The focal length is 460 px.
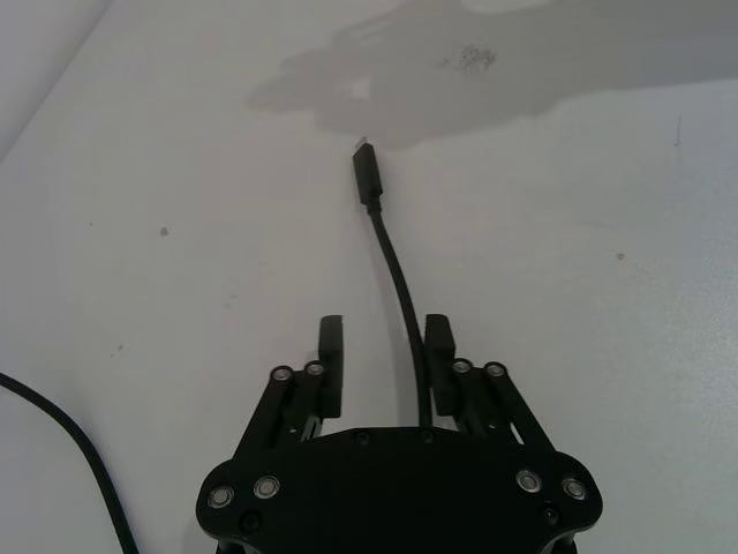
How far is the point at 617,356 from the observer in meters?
0.157

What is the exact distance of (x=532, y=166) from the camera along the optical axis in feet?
0.644

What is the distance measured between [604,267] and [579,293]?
15 mm

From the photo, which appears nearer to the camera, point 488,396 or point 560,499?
point 560,499

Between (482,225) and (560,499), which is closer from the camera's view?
(560,499)

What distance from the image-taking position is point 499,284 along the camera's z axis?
0.576ft

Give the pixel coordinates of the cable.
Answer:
(398, 278)

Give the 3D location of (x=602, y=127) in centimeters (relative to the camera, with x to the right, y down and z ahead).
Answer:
(10.4, -6.7, 20.0)

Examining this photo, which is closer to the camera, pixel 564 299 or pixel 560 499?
pixel 560 499

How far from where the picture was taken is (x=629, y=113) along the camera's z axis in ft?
0.660

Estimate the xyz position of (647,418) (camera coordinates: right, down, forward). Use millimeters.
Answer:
(92, 46, 147)

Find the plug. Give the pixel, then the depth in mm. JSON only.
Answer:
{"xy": [367, 173], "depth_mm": 201}

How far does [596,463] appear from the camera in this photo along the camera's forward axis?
0.144m

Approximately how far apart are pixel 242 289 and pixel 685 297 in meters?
0.172

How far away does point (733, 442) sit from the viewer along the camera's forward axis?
0.462 feet

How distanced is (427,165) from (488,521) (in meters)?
0.151

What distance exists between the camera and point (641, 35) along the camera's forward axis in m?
0.220

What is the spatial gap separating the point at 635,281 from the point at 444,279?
0.071 meters

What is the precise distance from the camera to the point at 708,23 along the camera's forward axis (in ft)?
0.712
